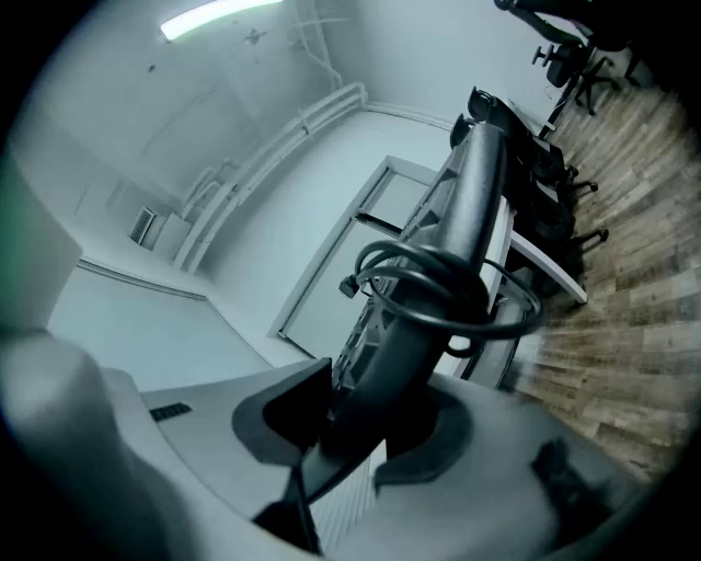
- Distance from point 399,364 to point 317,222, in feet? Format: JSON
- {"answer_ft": 5.0}
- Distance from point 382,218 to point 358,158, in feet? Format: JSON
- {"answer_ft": 2.6}
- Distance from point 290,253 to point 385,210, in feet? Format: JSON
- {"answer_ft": 3.4}
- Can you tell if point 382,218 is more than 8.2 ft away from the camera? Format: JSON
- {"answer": false}
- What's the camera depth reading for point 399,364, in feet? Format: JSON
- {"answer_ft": 0.2}
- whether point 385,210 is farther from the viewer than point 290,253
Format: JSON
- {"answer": true}
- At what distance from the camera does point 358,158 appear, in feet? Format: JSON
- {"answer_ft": 5.4}
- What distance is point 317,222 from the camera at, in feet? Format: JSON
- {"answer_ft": 4.7}
